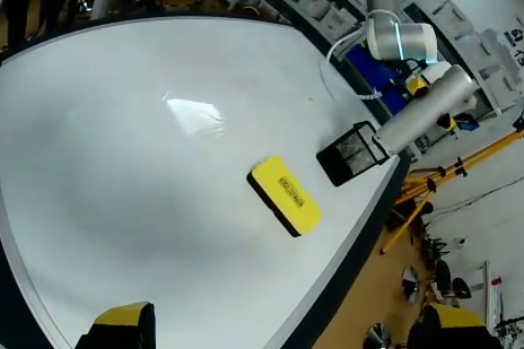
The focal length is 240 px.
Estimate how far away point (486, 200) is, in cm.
190.3
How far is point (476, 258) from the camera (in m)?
2.238
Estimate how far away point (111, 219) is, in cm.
18.9
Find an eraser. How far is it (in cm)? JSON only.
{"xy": [286, 197], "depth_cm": 31.1}
